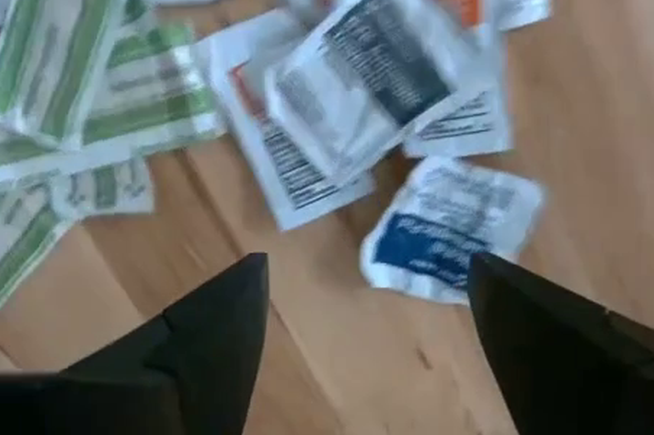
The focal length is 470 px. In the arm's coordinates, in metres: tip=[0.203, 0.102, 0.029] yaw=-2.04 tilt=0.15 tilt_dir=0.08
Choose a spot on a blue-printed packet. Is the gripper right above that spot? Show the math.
Blue-printed packet: at (453, 224)
Where the gripper would land: (376, 218)
Error right in the picture ≈ 0.025 m
Error up in the picture ≈ -0.002 m
Picture right, in the arm's axes = (cos(yaw), sin(yaw)) = (cos(-2.04), sin(-2.04)) = (-0.452, -0.892)
Picture up, in the arm's axes = (-sin(yaw), cos(yaw)) = (0.892, -0.452)
Move = error right * picture right + error up * picture up = 0.025 * (-0.452, -0.892) + (-0.002) * (0.892, -0.452) = (-0.013, -0.021) m
Goal = tip + move = (0.203, 0.102) + (-0.013, -0.021) = (0.190, 0.081) m
Length of the move = sqrt((-0.013)^2 + (-0.021)^2) = 0.025 m
Lined up (within 0.02 m)? 0.025 >= 0.02, so no
